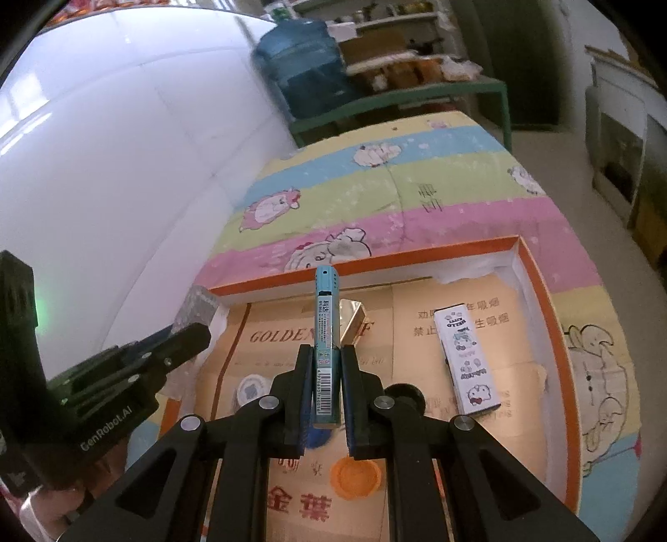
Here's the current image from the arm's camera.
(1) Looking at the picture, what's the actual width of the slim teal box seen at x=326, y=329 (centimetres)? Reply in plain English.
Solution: A gripper closing on the slim teal box seen at x=326, y=329 needs an opening of about 1.1 cm.
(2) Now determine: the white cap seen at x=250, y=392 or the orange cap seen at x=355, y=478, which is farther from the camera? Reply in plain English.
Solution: As for the white cap seen at x=250, y=392 and the orange cap seen at x=355, y=478, the farther away is the white cap.
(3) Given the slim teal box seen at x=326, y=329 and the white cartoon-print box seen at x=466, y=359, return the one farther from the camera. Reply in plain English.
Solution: From the camera's viewpoint, the farther of the slim teal box seen at x=326, y=329 and the white cartoon-print box seen at x=466, y=359 is the white cartoon-print box.
